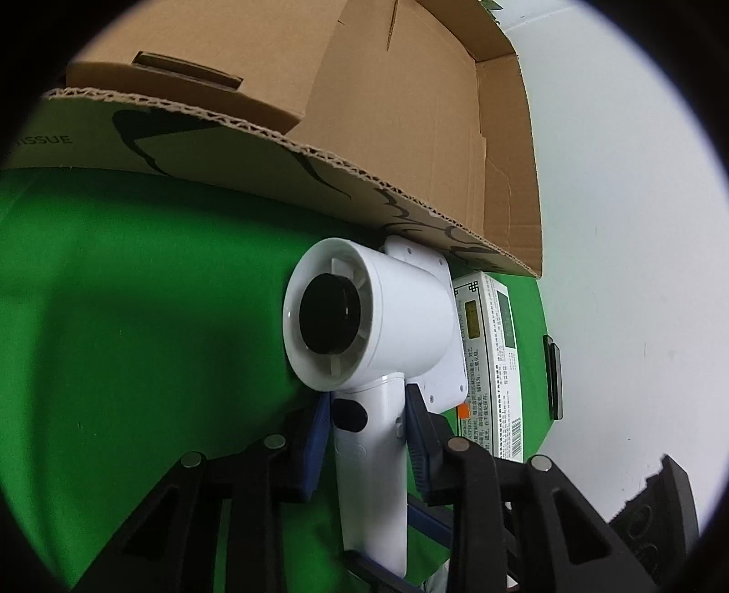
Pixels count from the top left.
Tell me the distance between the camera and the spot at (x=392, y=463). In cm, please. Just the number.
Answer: 10.0
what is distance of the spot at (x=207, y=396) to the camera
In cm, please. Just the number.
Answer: 9.1
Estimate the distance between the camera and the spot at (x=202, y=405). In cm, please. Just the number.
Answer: 8.9
